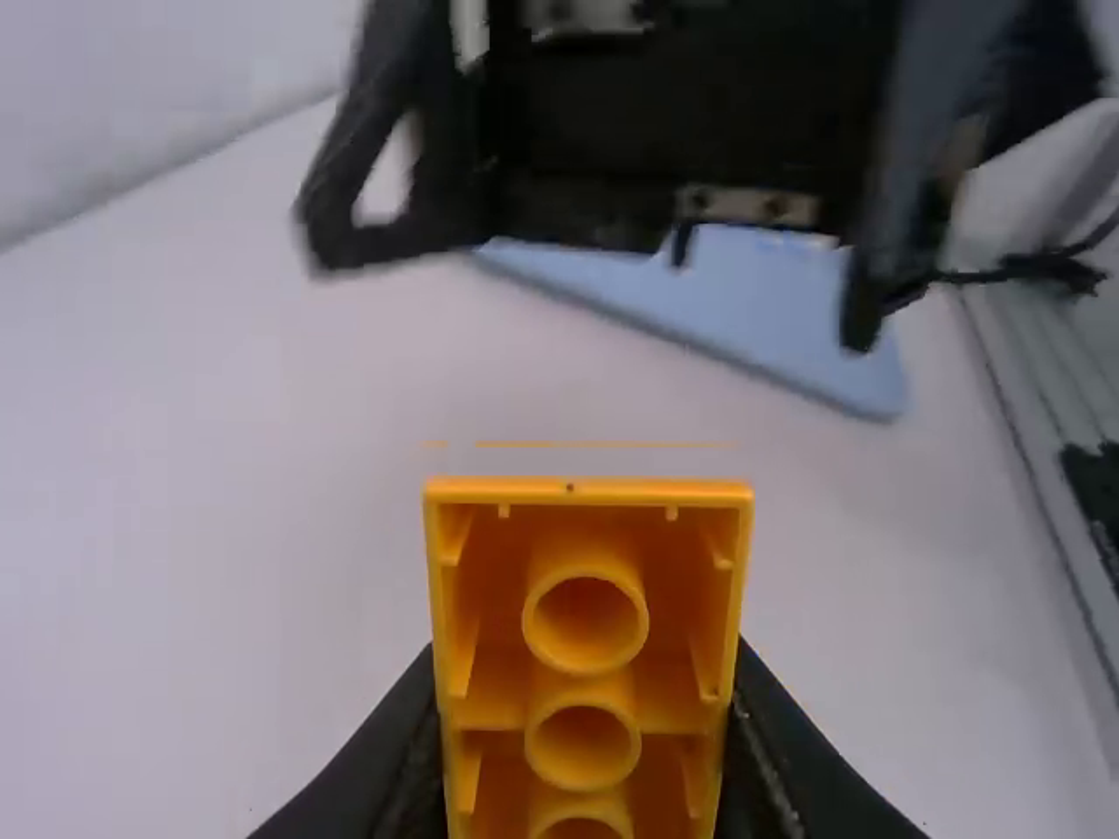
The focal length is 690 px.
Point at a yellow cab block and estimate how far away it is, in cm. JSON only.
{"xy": [588, 595], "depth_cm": 7.5}
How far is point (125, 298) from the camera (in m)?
0.396
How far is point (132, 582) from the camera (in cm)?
27.8
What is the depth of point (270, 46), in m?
0.587
